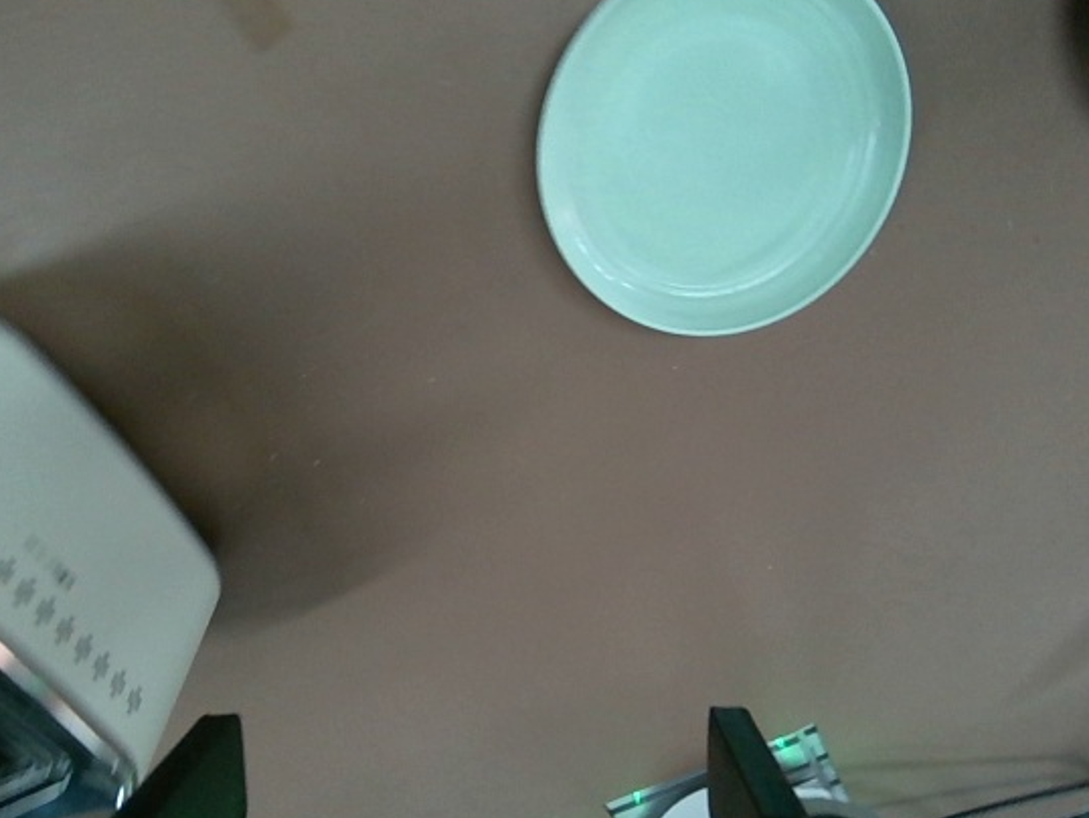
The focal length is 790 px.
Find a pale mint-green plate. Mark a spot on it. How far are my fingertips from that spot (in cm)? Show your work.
Where the fingertips would meet: at (481, 728), depth ~ 16.4 cm
Pale mint-green plate: at (723, 134), depth ~ 42.6 cm
Forward = object depth - fingertip depth = 42.6 - 16.4 = 26.2 cm
Right of the fingertips ~ 11.5 cm
Down from the fingertips ~ -22.4 cm
Total distance = sqrt(forward**2 + right**2 + down**2) = sqrt(26.2**2 + 11.5**2 + (-22.4)**2) = 36.3 cm
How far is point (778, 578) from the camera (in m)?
0.581
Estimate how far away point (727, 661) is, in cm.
61.7
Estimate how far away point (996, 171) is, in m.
0.452
